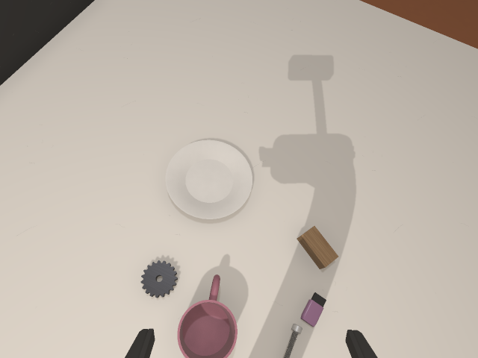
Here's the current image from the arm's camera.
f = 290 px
### From the tips of the fingers, how far is it to the gear at pixel (153,276)?
It measures 356 mm.

### Sideways and up-down adjustment to point the claw at the bolt at pixel (293,338)?
It needs 78 mm to the right and 273 mm down.

### How far are the pincers' tips from the plug at pixel (313,309)?
About 375 mm straight-line.

### How far left or right of the fingertips is the mug at pixel (208,328)?
About 51 mm to the left, I think.

### How much approach distance remains between the fingertips and the plate at pixel (208,179)?
Approximately 405 mm.

### If the gripper moves 400 mm in the direction it points, is it still short of the bolt at pixel (293,338), or not? (Y/N)
N

### Along the tool's pointing axis, how far past the tip is the block at pixel (317,247)?
319 mm or so.

### am i left of the block at pixel (317,247)
(Y/N)
Y

